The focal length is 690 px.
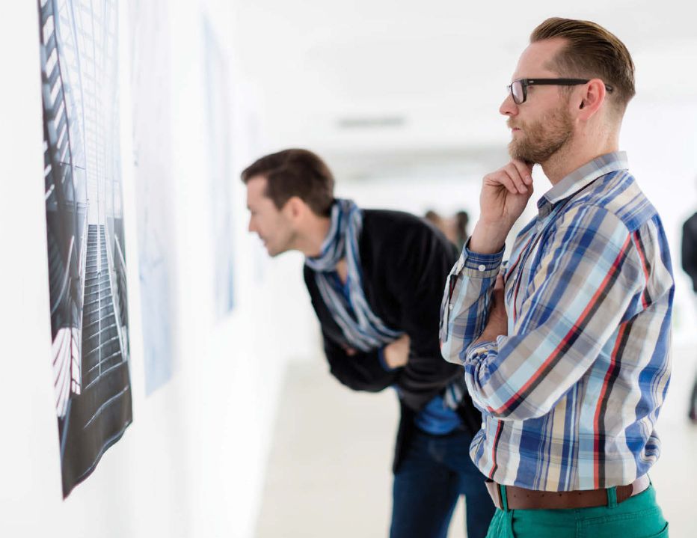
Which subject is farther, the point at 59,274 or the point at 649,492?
the point at 649,492

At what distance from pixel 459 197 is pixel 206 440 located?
9310mm

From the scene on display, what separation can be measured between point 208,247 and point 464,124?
6.88m

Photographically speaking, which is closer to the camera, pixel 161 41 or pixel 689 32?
pixel 161 41

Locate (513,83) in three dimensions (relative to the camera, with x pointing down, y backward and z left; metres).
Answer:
(-0.34, -1.25, -0.30)

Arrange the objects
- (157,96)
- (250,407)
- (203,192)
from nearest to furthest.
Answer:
(157,96) → (203,192) → (250,407)

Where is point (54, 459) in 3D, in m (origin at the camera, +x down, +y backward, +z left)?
(0.26, -0.95, 0.41)

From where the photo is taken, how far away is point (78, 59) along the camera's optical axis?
1.07 m

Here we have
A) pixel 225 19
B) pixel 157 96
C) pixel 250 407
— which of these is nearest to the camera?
pixel 157 96

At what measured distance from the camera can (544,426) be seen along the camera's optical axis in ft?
3.67

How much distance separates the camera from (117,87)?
4.34 feet

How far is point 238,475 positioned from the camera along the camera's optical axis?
3.26 meters

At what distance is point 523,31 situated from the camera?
4.67 metres

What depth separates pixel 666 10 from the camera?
433 centimetres

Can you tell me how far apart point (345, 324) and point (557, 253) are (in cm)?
110

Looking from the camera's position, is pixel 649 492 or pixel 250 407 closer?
pixel 649 492

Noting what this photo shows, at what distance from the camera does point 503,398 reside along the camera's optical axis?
1078 mm

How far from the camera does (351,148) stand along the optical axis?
1027cm

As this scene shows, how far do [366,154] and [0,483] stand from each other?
10.2 m

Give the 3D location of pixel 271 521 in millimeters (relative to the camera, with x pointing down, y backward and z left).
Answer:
(1392, -3779, 422)

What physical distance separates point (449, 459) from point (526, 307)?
104 cm

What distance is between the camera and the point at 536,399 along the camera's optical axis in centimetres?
105

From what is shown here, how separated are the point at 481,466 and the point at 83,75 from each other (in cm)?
95
